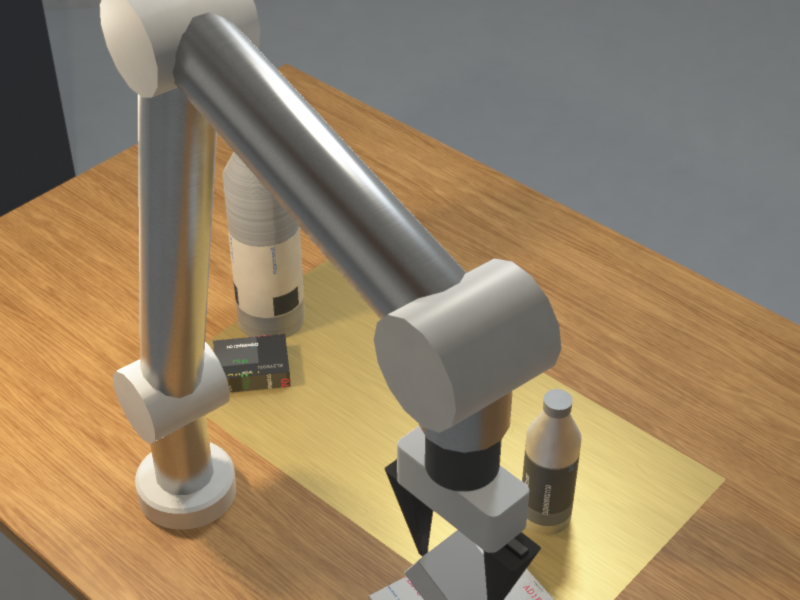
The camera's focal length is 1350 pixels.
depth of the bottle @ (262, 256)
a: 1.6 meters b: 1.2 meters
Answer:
a
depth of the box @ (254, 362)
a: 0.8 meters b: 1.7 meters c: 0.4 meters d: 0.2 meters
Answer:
b
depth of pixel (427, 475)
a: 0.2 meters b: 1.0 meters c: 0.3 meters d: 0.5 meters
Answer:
b
